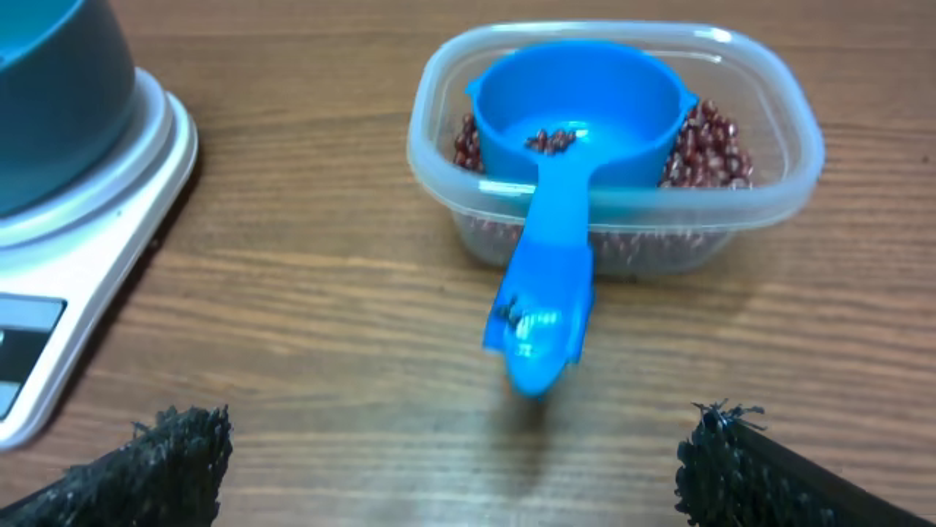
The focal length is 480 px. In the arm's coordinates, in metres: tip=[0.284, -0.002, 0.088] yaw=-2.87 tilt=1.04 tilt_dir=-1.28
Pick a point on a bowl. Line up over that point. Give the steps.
Bowl: at (66, 60)
Going straight down, the gripper lands at: (471, 509)
Error right in the picture ≈ -0.167 m
Error up in the picture ≈ 0.152 m
Picture right, in the arm's axes = (cos(yaw), sin(yaw)) = (cos(-2.87), sin(-2.87)) = (-0.963, -0.268)
Picture up, in the arm's axes = (-sin(yaw), cos(yaw)) = (0.268, -0.963)
Move = error right × picture right + error up × picture up = -0.167 × (-0.963, -0.268) + 0.152 × (0.268, -0.963) = (0.202, -0.102) m
Target = tip + move = (0.284, -0.002) + (0.202, -0.102) = (0.486, -0.104) m
Length of the move = √(0.202² + (-0.102)²) = 0.226 m
Lined up before the move (within 0.02 m)? 0.226 ≥ 0.02, so no
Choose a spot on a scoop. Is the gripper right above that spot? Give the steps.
Scoop: at (590, 87)
Going straight down, the gripper lands at: (471, 509)
Error right in the picture ≈ 0.058 m
Error up in the picture ≈ 0.177 m
Picture right, in the arm's axes = (cos(yaw), sin(yaw)) = (cos(-2.87), sin(-2.87)) = (-0.963, -0.268)
Picture up, in the arm's axes = (-sin(yaw), cos(yaw)) = (0.268, -0.963)
Move = error right × picture right + error up × picture up = 0.058 × (-0.963, -0.268) + 0.177 × (0.268, -0.963) = (-0.008, -0.186) m
Target = tip + move = (0.284, -0.002) + (-0.008, -0.186) = (0.276, -0.188) m
Length of the move = √((-0.008)² + (-0.186)²) = 0.186 m
Lined up (within 0.02 m)? 0.186 ≥ 0.02, so no
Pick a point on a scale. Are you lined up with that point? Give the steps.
Scale: at (76, 240)
Going straight down, the gripper lands at: (471, 509)
Error right in the picture ≈ -0.194 m
Error up in the picture ≈ 0.112 m
Picture right, in the arm's axes = (cos(yaw), sin(yaw)) = (cos(-2.87), sin(-2.87)) = (-0.963, -0.268)
Picture up, in the arm's axes = (-sin(yaw), cos(yaw)) = (0.268, -0.963)
Move = error right × picture right + error up × picture up = -0.194 × (-0.963, -0.268) + 0.112 × (0.268, -0.963) = (0.217, -0.056) m
Target = tip + move = (0.284, -0.002) + (0.217, -0.056) = (0.501, -0.058) m
Length of the move = √(0.217² + (-0.056)²) = 0.224 m
Lined up (within 0.02 m)? 0.224 ≥ 0.02, so no
